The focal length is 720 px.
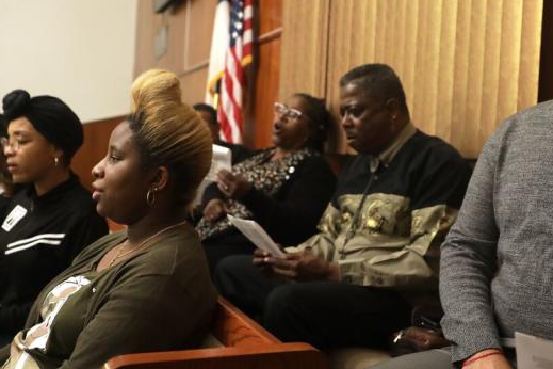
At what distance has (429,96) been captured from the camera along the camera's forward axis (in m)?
2.70

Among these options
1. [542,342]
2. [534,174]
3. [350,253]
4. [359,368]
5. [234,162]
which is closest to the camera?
[542,342]

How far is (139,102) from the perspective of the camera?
1.56 meters

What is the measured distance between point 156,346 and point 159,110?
1.61 ft

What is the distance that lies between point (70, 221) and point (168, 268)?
0.94m

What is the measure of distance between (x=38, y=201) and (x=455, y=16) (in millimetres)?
1563

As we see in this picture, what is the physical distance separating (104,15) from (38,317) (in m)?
7.24

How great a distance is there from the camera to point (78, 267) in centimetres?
170

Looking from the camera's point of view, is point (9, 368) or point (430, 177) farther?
point (430, 177)

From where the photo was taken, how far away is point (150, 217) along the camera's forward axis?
1546 millimetres

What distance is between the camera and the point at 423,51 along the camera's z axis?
276 cm

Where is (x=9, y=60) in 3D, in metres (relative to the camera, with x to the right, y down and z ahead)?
(-2.85, -1.32, 8.07)

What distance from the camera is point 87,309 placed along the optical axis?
141cm

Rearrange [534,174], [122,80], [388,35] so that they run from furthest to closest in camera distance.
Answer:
1. [122,80]
2. [388,35]
3. [534,174]

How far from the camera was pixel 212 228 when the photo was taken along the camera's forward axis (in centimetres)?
306

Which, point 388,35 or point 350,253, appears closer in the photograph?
point 350,253

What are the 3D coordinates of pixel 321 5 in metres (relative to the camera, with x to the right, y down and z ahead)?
(0.23, -0.88, 3.59)

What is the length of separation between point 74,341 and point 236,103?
10.5ft

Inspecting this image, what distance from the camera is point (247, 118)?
4621 mm

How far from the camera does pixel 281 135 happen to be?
323cm

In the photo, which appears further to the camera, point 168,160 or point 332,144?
point 332,144

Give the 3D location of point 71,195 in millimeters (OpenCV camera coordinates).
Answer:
(-633, 37, 2306)

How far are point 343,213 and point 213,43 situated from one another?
2.78 m
